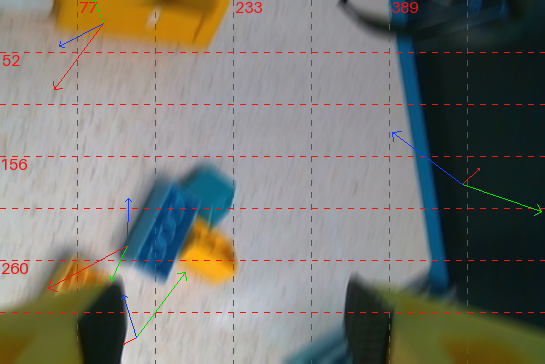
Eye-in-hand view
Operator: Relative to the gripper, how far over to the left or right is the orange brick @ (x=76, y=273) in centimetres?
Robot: Best guess: 10.0 cm to the left.
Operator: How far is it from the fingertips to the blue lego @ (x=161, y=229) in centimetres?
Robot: Looks like 23.2 cm.
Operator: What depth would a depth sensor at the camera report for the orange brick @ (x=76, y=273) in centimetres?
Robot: Looks like 27.8 cm.
